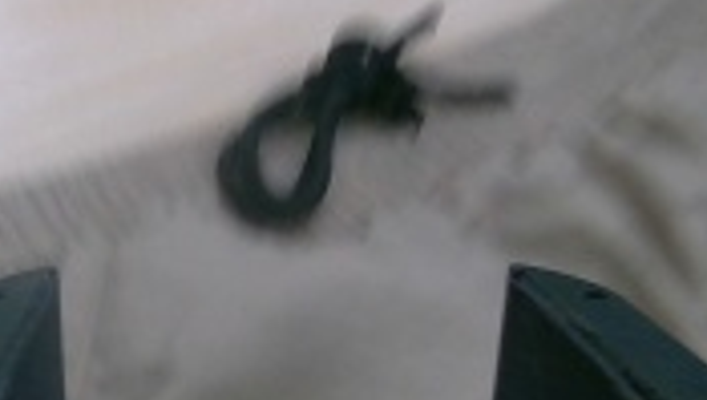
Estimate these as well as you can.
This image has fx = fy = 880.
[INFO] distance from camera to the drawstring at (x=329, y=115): 10.8 in.
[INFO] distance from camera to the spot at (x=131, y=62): 10.4 in.
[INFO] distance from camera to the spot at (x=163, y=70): 10.5 in.
